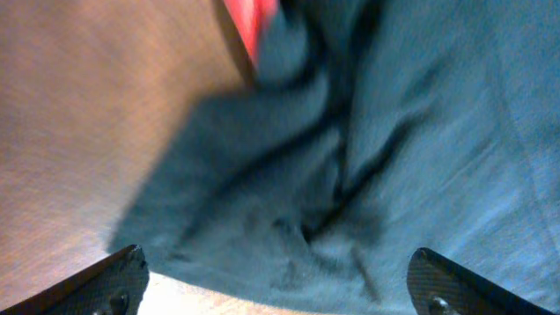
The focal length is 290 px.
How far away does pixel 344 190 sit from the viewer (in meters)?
0.128

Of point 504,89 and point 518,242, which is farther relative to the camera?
point 518,242

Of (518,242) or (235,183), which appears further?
(518,242)

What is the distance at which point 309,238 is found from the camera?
0.442 feet

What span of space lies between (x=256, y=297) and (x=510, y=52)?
0.529 feet

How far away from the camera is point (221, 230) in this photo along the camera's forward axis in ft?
0.427

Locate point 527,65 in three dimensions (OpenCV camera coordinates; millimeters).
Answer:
(107, -40, 123)

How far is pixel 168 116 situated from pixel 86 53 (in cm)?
3.5

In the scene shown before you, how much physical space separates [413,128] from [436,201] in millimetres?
41

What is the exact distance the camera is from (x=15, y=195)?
117mm

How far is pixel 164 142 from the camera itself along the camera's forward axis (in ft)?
0.375

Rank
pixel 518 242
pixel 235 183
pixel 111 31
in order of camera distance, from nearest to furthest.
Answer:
pixel 111 31 < pixel 235 183 < pixel 518 242

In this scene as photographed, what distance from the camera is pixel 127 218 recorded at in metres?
0.125

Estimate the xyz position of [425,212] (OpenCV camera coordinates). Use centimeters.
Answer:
(7.1, 2.7, 14.0)

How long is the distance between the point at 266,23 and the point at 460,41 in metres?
0.080

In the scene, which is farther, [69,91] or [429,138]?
[429,138]

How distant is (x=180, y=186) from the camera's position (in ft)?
0.398

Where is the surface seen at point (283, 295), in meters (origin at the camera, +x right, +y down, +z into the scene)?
(0.002, 0.070, 0.146)

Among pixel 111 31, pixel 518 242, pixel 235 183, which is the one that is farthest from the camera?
pixel 518 242

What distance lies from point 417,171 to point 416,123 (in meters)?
0.022

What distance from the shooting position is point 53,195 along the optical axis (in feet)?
0.389

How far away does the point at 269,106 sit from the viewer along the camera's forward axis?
11.3cm

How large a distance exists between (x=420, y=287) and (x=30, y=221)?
15.6 cm
